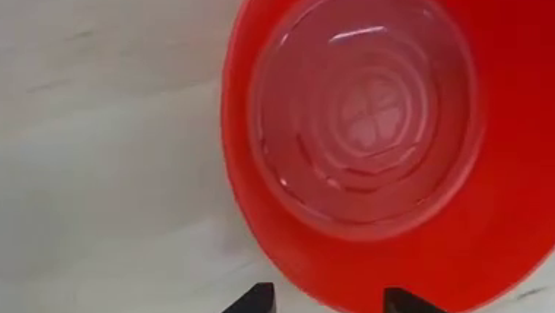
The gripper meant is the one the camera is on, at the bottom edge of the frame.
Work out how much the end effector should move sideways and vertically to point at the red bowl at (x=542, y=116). right: 7.5 cm, up: 3.5 cm
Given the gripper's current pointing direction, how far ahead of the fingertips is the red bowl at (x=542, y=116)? 6.4 cm
